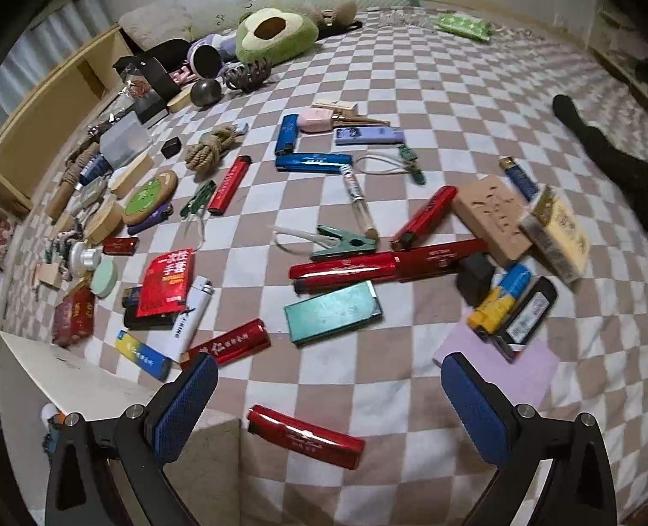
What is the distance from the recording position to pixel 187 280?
216 millimetres

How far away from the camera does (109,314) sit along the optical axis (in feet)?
0.760

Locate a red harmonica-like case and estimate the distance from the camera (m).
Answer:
[305,436], 0.145 m

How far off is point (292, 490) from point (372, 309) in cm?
14.6

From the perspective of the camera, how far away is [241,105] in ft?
1.199

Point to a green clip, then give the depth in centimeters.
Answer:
(343,243), 20.7 centimeters

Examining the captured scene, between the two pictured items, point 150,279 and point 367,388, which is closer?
point 367,388

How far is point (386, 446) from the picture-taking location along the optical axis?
0.460 feet

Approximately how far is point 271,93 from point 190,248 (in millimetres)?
292

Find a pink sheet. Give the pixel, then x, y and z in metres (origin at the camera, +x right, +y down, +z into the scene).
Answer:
(506, 369), at (0.130, 0.074, 0.144)

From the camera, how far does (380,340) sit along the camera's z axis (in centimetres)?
17.6

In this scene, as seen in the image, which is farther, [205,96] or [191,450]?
[205,96]

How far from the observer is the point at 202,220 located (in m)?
0.259

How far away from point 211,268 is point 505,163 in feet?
1.057

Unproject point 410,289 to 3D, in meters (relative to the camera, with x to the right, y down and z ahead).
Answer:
(0.065, 0.020, 0.189)

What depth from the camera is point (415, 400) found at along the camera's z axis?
152 mm

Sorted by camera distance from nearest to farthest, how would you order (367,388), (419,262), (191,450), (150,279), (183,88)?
(191,450), (367,388), (419,262), (150,279), (183,88)

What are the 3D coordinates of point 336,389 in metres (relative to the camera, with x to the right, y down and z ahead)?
(0.008, 0.086, 0.166)

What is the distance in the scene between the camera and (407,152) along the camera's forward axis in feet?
0.776

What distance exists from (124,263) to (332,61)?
0.475 m

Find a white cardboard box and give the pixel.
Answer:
(89, 382)

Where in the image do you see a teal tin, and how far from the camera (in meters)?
[333,311], 0.183 meters
